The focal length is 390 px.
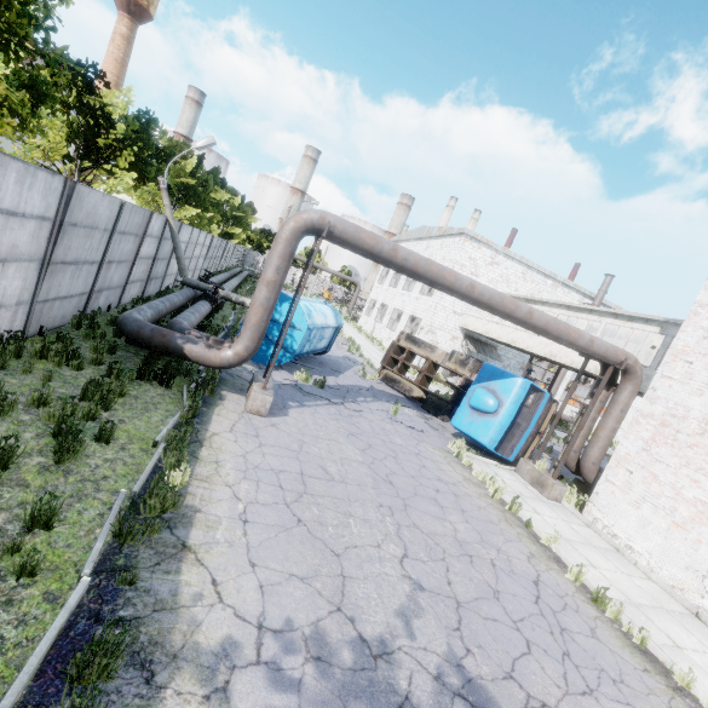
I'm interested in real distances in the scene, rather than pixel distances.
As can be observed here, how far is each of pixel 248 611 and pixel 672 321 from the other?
60.1 feet

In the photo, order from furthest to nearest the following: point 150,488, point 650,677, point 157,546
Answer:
point 650,677 → point 150,488 → point 157,546

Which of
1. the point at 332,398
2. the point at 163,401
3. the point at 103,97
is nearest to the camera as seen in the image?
the point at 163,401

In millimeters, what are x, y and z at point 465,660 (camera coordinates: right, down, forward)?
(1445, 3965, 5044)

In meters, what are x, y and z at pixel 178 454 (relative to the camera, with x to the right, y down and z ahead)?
(-2.97, 1.70, 6.59)

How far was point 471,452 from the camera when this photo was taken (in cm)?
1394

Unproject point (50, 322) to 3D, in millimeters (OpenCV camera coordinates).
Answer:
(-7588, -787, 9690)

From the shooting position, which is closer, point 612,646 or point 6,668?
point 6,668

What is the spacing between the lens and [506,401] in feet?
45.1

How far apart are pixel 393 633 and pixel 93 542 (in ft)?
12.6

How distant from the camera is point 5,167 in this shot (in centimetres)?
634

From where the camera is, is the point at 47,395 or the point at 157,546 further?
the point at 47,395

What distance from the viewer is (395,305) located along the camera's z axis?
38205 millimetres

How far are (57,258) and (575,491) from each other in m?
17.2

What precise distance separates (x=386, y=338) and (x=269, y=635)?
1324 inches

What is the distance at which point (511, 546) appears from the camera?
337 inches

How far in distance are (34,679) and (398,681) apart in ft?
11.4

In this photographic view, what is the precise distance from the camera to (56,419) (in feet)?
20.8

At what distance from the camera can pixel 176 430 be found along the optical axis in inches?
285

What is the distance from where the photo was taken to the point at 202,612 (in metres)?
4.24

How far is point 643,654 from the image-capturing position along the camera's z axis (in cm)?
668

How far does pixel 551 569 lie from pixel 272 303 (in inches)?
338
